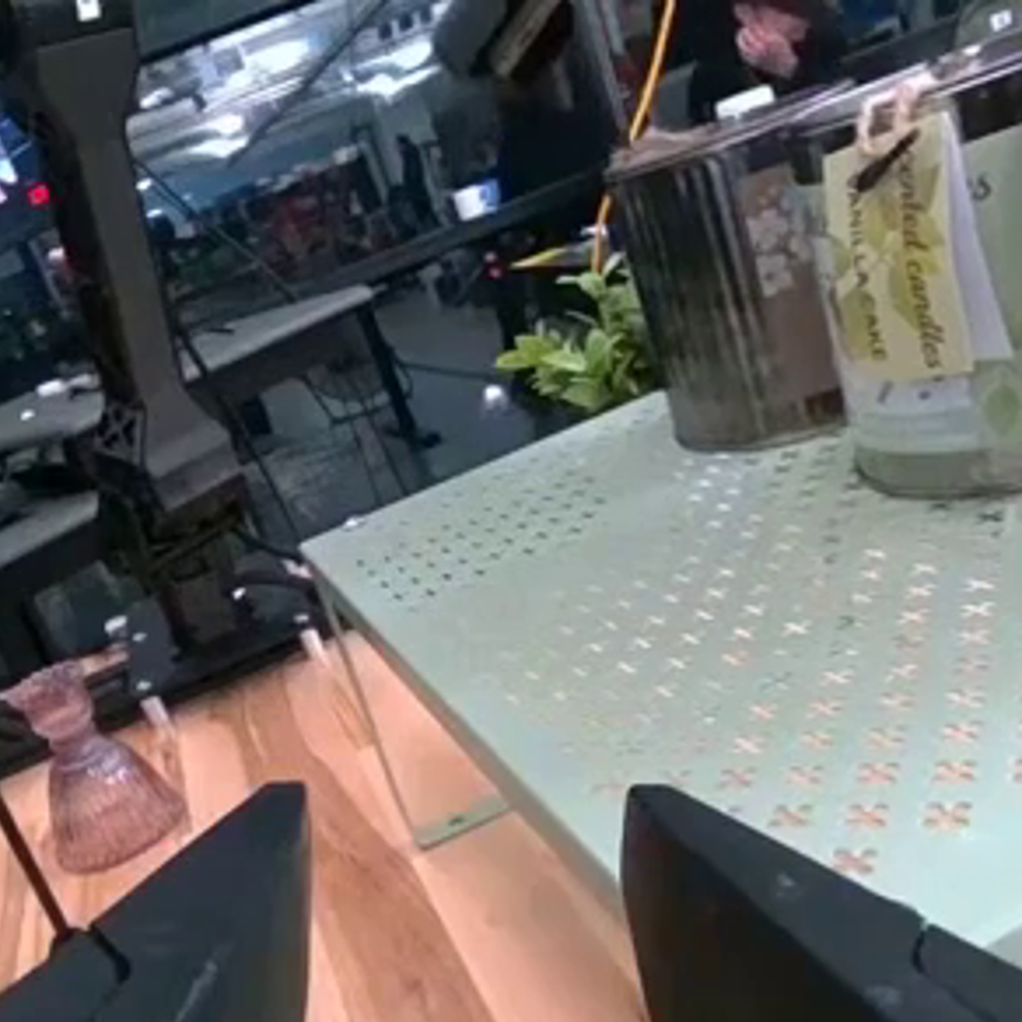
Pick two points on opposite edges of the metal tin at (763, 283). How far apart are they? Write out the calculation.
Real size ≈ 9.2 cm
Edge pixels: (722, 123), (803, 435)
Size in the image = √((803 - 722)² + (435 - 123)²) = 322 px
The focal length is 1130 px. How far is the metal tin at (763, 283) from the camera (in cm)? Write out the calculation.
Distance from the camera = focal length · real size / size in the image = 1130 · 9.2 / 322 = 32.3 cm
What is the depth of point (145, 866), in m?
0.538
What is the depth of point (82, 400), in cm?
124.1
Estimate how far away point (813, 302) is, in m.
0.319
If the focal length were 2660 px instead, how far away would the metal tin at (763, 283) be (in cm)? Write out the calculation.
Distance from the camera = focal length · real size / size in the image = 2660 · 9.2 / 322 = 76.0 cm
